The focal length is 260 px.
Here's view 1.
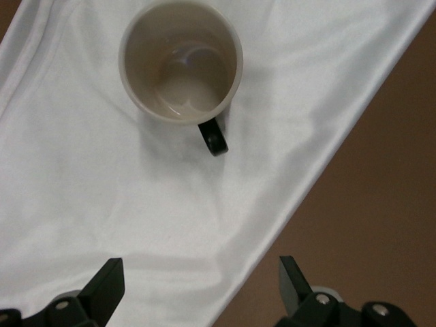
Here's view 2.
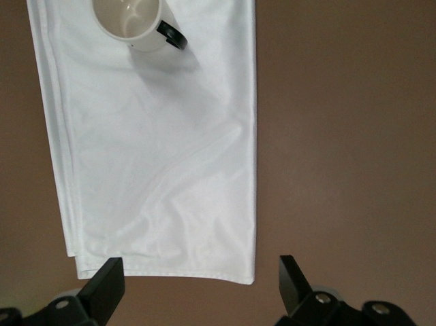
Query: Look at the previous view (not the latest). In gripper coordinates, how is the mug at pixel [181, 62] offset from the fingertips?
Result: left 2.8 centimetres; up 15.4 centimetres; forward 13.5 centimetres
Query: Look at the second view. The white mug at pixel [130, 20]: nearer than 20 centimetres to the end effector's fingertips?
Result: no
